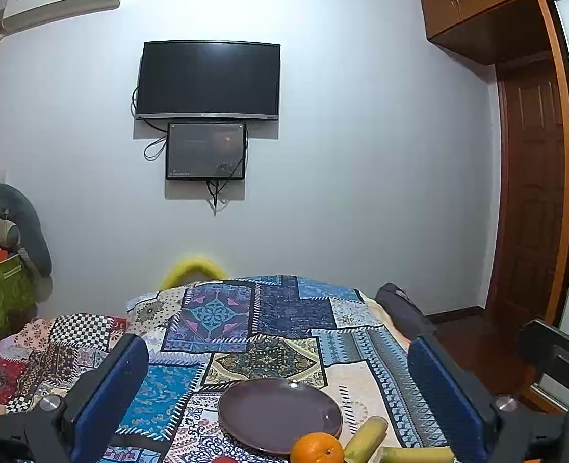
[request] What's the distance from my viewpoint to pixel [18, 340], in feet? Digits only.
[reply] 2.5
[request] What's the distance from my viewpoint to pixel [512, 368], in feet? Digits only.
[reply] 4.6
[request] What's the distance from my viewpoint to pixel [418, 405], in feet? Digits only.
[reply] 1.4
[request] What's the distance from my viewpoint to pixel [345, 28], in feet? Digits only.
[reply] 5.3
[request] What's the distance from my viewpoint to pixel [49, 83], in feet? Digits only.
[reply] 4.1
